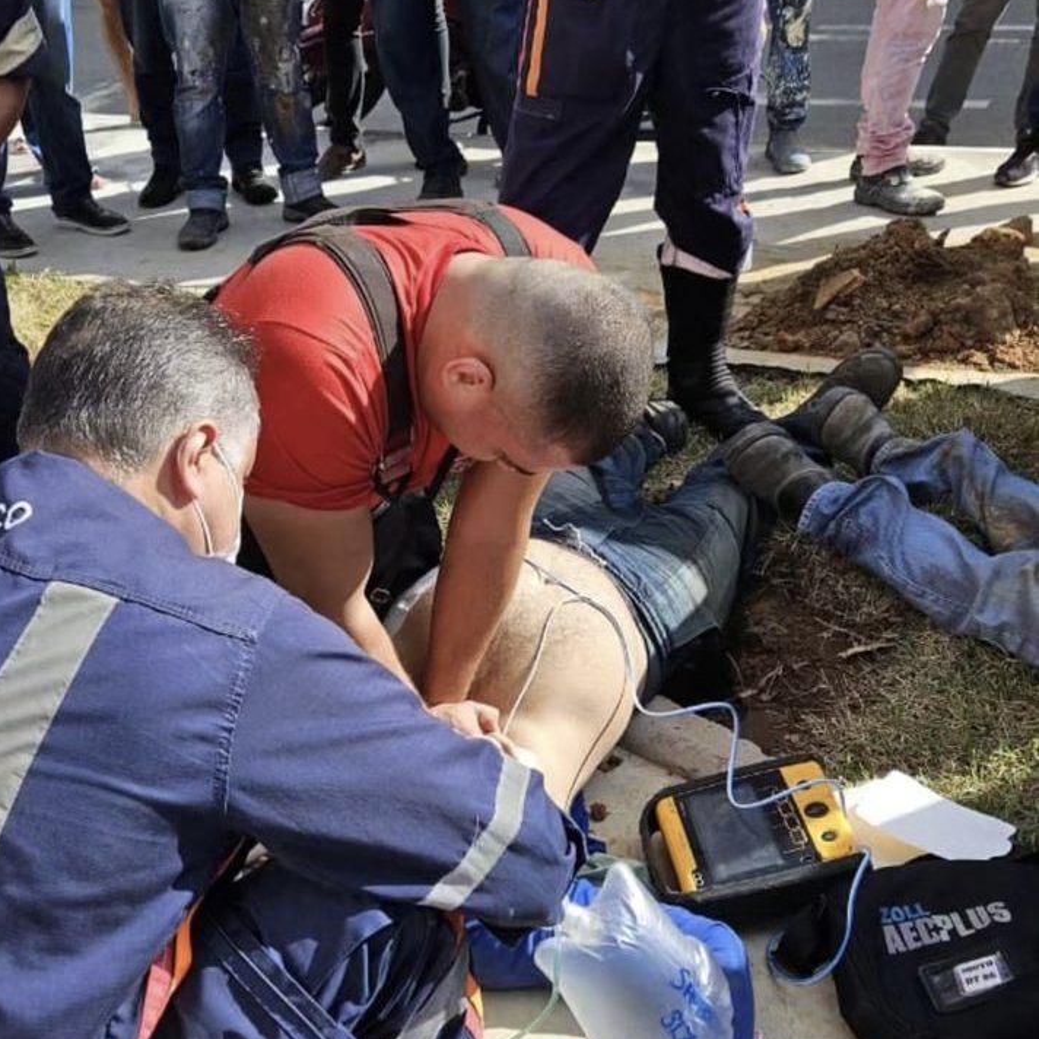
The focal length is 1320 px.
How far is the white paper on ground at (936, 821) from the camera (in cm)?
234.4
